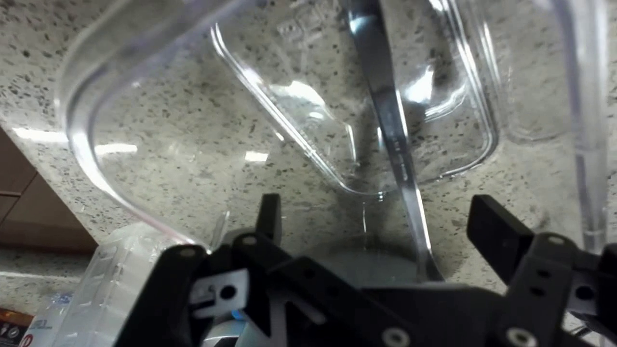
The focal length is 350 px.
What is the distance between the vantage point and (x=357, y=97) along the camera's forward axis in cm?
17.5

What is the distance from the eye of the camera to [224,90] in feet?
0.582

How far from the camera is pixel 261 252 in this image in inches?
4.34

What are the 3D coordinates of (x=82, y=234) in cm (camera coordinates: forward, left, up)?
(41.9, 27.0, -7.1)

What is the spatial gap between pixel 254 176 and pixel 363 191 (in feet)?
0.239

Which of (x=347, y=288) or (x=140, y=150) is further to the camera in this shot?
(x=140, y=150)

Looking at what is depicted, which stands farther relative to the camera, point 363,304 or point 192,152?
point 192,152

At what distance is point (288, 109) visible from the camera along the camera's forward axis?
0.606 ft

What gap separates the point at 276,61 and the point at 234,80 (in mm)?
25

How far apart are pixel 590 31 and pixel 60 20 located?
0.223m

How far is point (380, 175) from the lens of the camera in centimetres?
22.2

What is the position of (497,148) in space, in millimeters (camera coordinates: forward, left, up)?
(197, -104, 15)

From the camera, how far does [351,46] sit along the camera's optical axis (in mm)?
155

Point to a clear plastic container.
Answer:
(308, 150)

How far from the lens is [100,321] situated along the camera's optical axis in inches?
8.98

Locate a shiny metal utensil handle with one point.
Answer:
(393, 130)

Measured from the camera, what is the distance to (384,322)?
0.074 meters

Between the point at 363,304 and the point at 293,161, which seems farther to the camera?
the point at 293,161

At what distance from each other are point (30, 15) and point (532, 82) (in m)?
0.225
